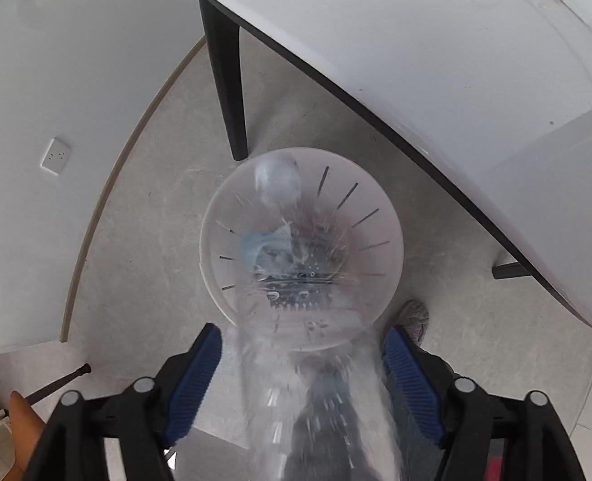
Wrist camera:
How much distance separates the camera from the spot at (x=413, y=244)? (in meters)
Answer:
0.868m from the camera.
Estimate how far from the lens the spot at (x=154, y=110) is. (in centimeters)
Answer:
Depth: 92.3cm.
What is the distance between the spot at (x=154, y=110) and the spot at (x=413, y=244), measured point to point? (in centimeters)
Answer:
It's about 109.6cm.
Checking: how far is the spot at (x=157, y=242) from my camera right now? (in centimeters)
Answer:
I'd say 85.3cm.
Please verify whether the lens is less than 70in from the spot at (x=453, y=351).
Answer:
yes
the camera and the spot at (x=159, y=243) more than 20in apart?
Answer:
yes
